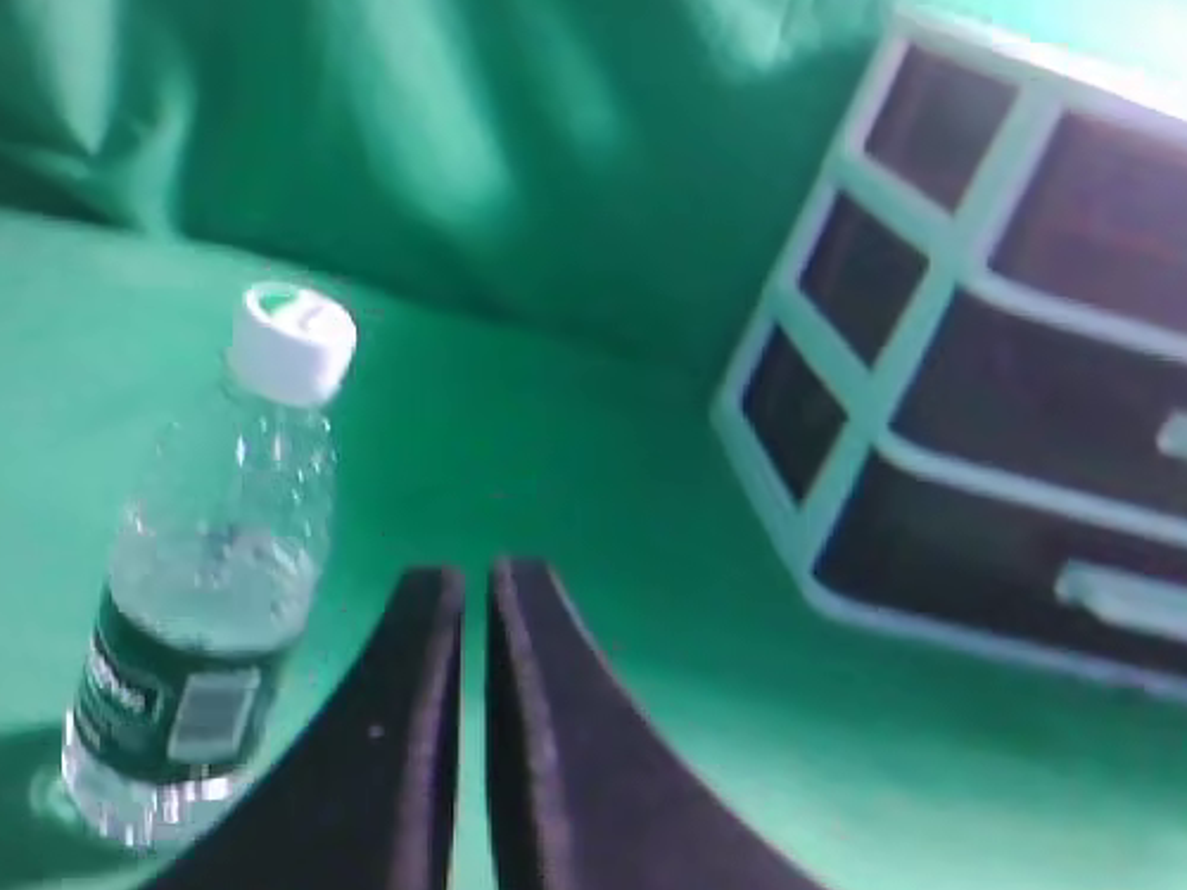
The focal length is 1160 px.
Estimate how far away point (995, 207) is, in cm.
53.8
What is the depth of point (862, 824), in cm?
47.3
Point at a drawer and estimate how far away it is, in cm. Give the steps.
Pixel: (1017, 395)
Endpoints: (1051, 482), (1097, 342)
Size in pixels = √((1097 - 1051)² + (482 - 342)²) = 147 px
True size ≈ 7.5 cm
Depth = focal length · true size / size in pixels = 1160 · 7.5 / 147 = 59.2 cm
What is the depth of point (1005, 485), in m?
0.585
